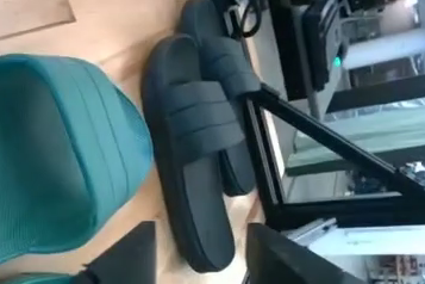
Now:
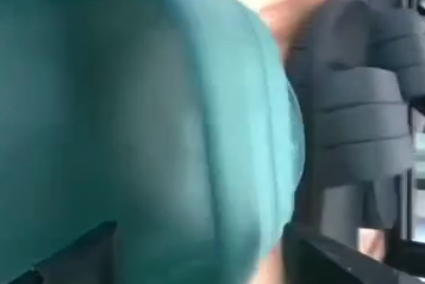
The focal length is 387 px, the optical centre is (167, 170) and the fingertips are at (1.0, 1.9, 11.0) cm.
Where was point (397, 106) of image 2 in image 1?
[221, 104]
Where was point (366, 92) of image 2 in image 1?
[196, 98]
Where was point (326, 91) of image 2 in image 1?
[169, 101]
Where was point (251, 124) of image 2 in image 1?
[98, 132]
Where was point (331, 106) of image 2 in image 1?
[174, 110]
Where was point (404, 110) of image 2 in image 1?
[228, 105]
